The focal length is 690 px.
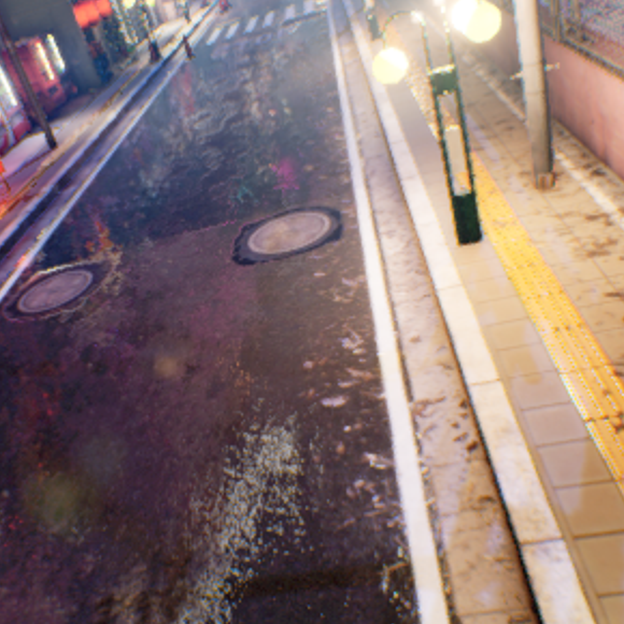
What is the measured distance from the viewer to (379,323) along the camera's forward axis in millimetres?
6388

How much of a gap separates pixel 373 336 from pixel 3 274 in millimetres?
6440

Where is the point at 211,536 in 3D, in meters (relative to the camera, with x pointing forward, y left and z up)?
(4.68, 0.70, -1.52)

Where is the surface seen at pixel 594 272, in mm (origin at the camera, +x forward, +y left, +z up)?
(5893, -2255, 336)

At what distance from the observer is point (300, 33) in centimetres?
2105

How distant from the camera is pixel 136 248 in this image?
9469 mm

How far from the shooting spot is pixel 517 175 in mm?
7829

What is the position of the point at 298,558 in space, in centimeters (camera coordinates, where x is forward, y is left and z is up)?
(438, 11, -153)

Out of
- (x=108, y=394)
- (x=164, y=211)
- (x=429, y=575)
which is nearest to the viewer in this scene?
(x=429, y=575)

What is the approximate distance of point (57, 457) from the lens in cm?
583

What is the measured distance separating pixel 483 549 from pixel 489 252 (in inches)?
124

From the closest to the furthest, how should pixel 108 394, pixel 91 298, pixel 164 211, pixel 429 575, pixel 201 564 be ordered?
pixel 429 575 < pixel 201 564 < pixel 108 394 < pixel 91 298 < pixel 164 211

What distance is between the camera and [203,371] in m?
6.42

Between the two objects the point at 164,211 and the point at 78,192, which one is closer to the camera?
the point at 164,211

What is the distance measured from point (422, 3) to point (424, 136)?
33.8 ft

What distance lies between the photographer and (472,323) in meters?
5.68

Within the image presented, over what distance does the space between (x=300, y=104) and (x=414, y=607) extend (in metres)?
11.5

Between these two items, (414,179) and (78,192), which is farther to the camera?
(78,192)

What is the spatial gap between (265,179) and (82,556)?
691cm

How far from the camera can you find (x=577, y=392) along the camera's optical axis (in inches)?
187

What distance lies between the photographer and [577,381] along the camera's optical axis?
15.9 feet

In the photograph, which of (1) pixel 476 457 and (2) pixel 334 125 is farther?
(2) pixel 334 125

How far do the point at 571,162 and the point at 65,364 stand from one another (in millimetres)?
5862
